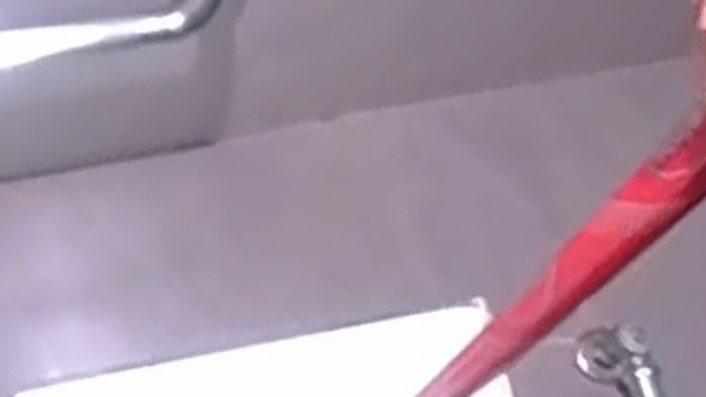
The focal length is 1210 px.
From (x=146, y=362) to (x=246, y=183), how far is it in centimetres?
24.0

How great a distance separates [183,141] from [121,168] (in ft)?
0.258

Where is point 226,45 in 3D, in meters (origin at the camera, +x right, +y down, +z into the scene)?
(-0.129, -0.155, 1.235)

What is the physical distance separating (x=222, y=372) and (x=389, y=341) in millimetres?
194

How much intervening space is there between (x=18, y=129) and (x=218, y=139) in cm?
24.1

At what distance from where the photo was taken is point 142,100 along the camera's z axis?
4.279ft

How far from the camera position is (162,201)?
139.9cm

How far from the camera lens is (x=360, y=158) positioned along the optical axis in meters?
1.446

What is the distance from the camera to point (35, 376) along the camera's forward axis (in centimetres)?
132.1

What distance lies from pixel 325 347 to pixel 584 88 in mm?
416

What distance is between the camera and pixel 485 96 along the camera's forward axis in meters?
1.439

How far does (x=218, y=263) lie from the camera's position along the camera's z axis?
4.607 feet

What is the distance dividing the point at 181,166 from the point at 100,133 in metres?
0.110

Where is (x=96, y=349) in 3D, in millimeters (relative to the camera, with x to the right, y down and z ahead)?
(-291, 171, 1350)

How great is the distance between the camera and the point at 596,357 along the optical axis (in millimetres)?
1385

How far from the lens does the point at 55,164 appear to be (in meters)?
1.366

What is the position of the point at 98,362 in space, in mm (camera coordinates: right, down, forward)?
(-288, 186, 1347)

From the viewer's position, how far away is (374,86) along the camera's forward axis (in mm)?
1416
